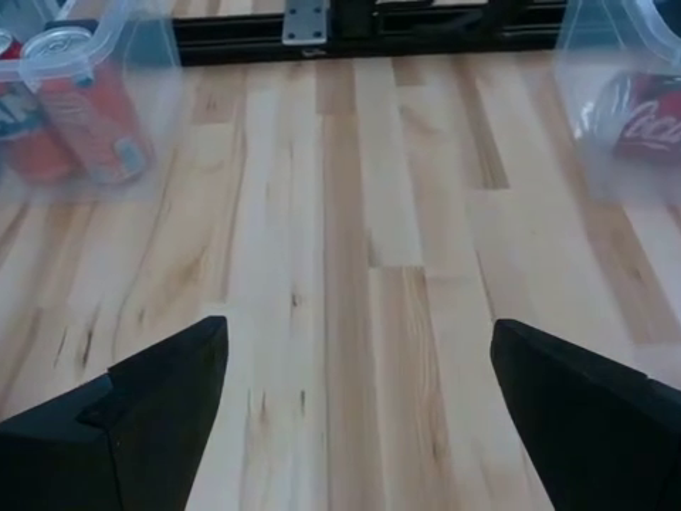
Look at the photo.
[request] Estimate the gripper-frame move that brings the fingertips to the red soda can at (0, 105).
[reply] Left by 247 mm, up by 48 mm, forward by 258 mm.
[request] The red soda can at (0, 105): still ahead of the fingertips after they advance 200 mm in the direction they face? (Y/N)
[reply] Y.
